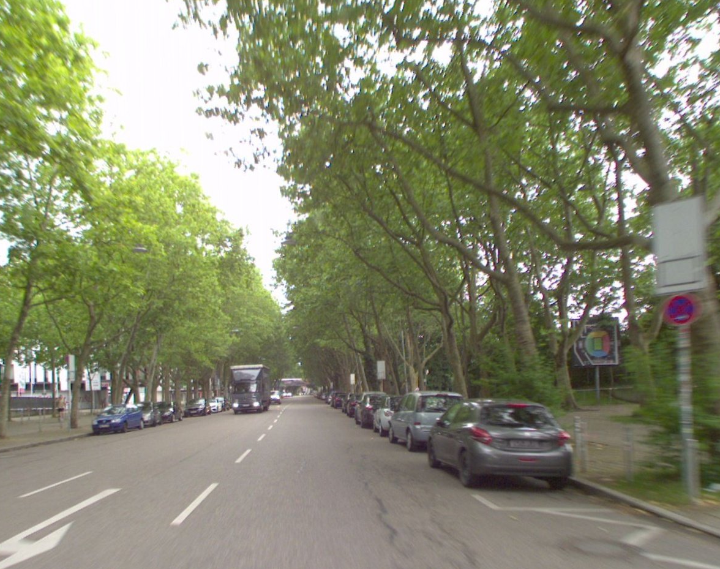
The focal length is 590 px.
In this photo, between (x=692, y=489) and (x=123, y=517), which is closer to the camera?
(x=123, y=517)

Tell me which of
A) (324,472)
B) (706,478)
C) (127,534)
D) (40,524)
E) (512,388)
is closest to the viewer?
(127,534)

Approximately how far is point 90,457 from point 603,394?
33.2m

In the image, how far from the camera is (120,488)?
28.9 ft

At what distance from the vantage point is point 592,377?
42.8 meters

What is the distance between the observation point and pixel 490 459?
937cm

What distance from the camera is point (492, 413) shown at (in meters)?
9.72

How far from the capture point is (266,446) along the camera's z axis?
53.0 feet

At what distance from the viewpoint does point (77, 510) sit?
23.0 feet

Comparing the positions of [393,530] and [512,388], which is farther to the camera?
[512,388]

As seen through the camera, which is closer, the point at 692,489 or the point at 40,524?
the point at 40,524

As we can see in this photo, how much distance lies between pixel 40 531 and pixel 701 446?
9.72m

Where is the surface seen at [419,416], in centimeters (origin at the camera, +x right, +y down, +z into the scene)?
(148, 341, 1535)

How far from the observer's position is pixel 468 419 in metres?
10.1

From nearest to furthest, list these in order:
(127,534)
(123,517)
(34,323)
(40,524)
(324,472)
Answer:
1. (127,534)
2. (40,524)
3. (123,517)
4. (324,472)
5. (34,323)

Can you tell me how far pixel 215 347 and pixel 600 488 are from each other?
54576mm

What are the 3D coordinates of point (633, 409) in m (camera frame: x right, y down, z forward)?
(4.13, 1.94, 9.52)

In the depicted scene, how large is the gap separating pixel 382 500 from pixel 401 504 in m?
0.30

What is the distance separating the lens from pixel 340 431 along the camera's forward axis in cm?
2294

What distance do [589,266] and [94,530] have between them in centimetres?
2648

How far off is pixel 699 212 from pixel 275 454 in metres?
9.80

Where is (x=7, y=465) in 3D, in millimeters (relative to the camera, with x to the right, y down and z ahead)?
(-8770, 4341, 13265)

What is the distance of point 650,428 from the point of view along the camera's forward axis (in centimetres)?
943
